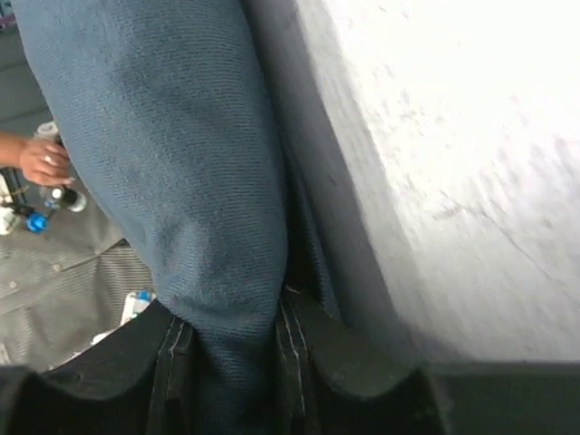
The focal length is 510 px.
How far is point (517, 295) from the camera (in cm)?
7.2
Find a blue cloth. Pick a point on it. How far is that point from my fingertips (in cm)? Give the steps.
Where the fingertips would meet: at (230, 272), depth ≈ 14.9 cm
Blue cloth: at (141, 53), depth ≈ 10.6 cm
Ahead = object depth - fingertip depth = 10.6 - 14.9 = -4.3 cm
Right of the fingertips ≈ -1.8 cm
Down from the fingertips ≈ -5.1 cm
Straight-line distance = √(ahead² + right² + down²) = √((-4.3)² + (-1.8)² + (-5.1)²) = 6.9 cm
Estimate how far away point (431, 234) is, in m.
0.086
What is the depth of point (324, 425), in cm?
6.9
